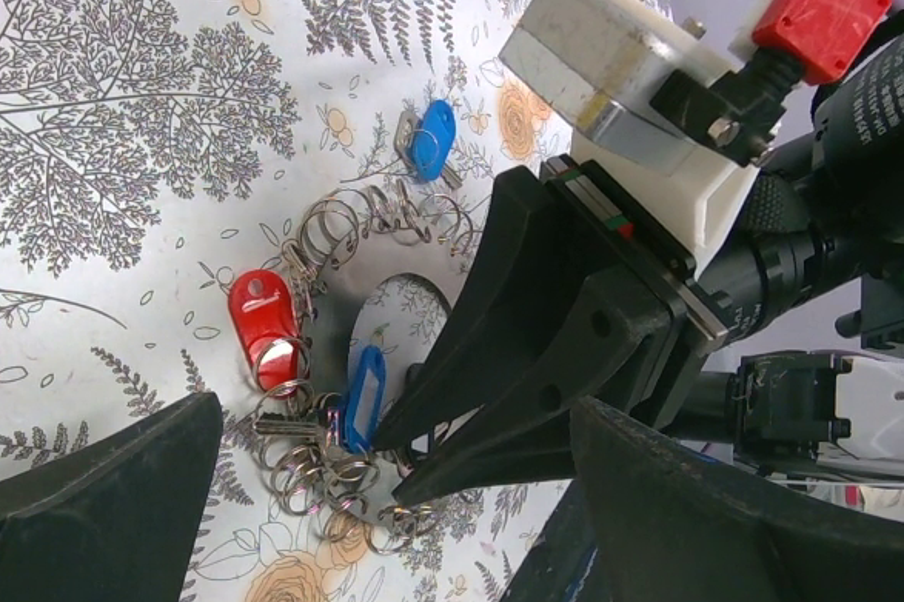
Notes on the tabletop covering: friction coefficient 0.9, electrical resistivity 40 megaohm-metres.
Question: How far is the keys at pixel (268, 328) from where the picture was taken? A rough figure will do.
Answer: approximately 216 millimeters

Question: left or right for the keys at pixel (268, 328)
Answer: left

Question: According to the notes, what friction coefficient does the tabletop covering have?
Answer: 0.9

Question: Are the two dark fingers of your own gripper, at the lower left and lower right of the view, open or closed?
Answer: Open

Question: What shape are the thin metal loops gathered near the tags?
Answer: Round, like rings

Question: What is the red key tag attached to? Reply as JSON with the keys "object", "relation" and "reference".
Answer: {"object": "red key tag", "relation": "attached to", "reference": "metal ring"}

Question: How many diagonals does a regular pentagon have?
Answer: Five

